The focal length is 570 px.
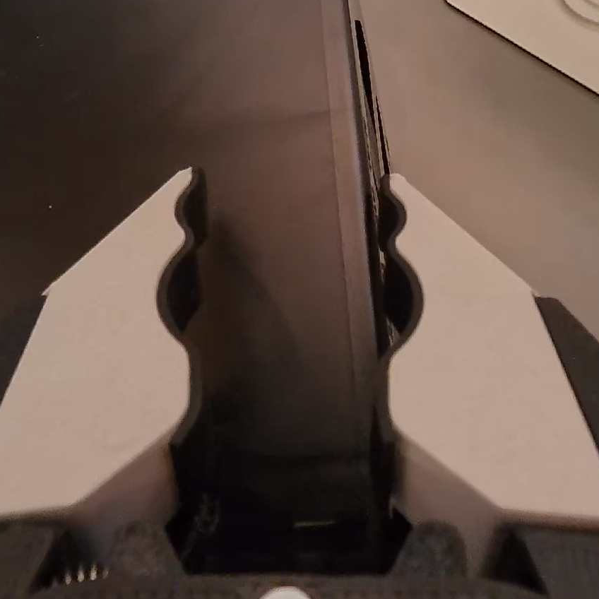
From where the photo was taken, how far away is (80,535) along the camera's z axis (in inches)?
2.61

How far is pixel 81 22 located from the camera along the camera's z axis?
7.80 inches

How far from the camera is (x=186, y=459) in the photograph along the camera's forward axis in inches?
2.95

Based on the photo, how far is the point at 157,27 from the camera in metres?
0.188

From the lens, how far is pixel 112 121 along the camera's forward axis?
178 mm

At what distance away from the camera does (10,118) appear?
0.190 meters

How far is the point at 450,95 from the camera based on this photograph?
0.398m

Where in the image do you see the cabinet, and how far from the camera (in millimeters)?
(152, 62), 182 millimeters
